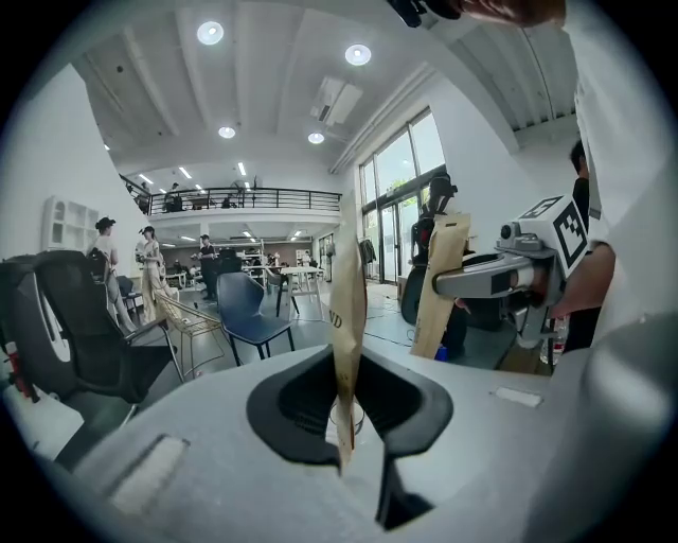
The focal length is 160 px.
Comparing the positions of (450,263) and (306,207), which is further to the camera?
(306,207)

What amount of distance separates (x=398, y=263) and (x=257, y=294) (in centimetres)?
378.1

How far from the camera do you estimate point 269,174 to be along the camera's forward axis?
17.377 feet

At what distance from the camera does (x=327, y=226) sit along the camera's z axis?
6.730m

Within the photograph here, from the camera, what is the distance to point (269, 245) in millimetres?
6384

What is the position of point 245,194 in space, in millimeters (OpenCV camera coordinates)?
(-3599, -2737, 5132)

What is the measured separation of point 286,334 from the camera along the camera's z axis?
1.851 meters

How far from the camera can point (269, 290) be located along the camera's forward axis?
161.69 inches

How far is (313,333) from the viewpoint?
1896 millimetres

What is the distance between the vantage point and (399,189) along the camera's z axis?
386.3cm

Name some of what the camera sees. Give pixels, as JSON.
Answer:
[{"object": "flat upright strip", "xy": [348, 309]}]

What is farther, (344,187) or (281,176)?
(344,187)

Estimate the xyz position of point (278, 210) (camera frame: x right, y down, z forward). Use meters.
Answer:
(-2.280, -2.059, 5.332)

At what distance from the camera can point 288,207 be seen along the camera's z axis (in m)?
5.565

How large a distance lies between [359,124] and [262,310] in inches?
240.47

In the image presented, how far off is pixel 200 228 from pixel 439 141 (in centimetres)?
720.5

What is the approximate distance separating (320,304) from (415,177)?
3.601 m

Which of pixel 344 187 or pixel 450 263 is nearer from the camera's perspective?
pixel 450 263
